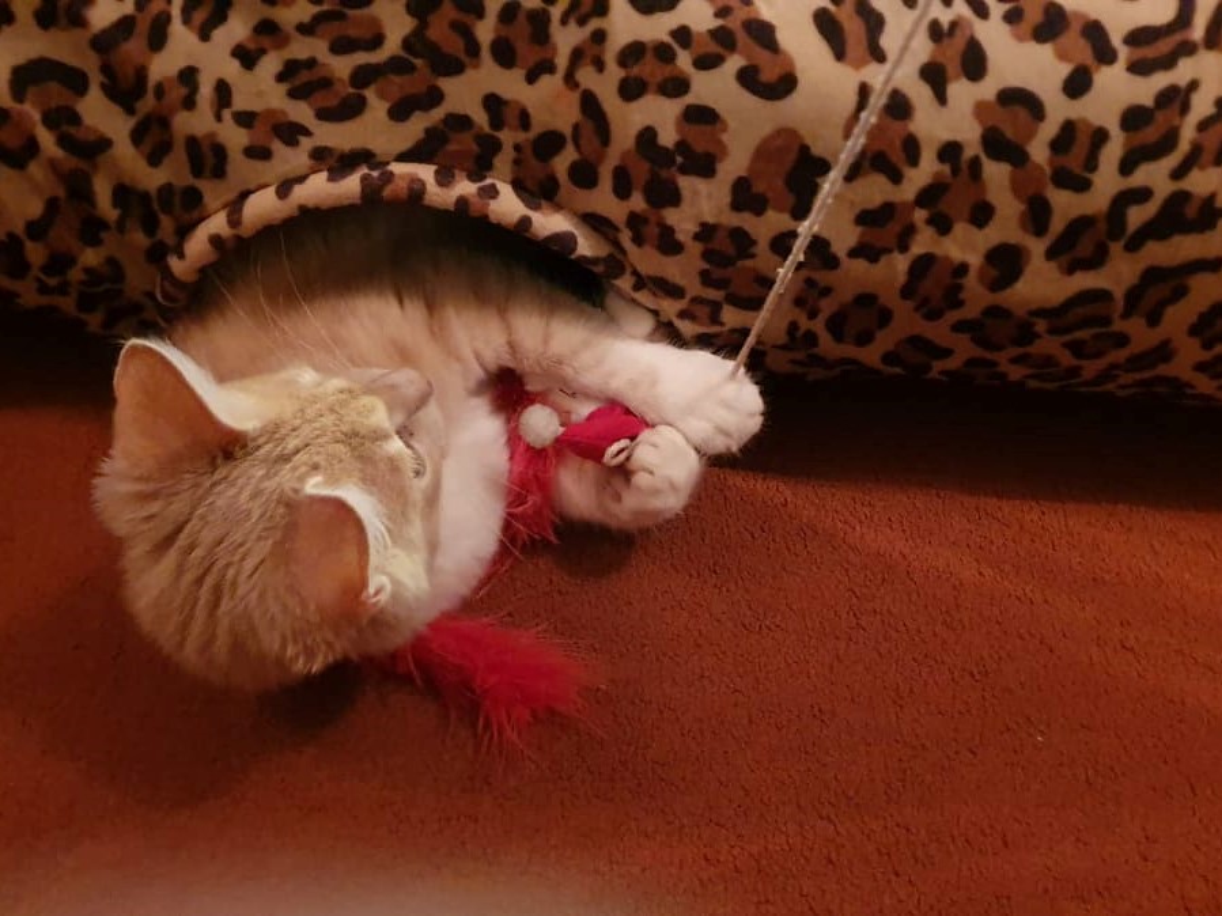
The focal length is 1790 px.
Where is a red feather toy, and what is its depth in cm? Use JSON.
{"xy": [490, 646], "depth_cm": 59.3}
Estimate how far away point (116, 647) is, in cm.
61.6
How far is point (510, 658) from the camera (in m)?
0.594
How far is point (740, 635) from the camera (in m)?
0.611
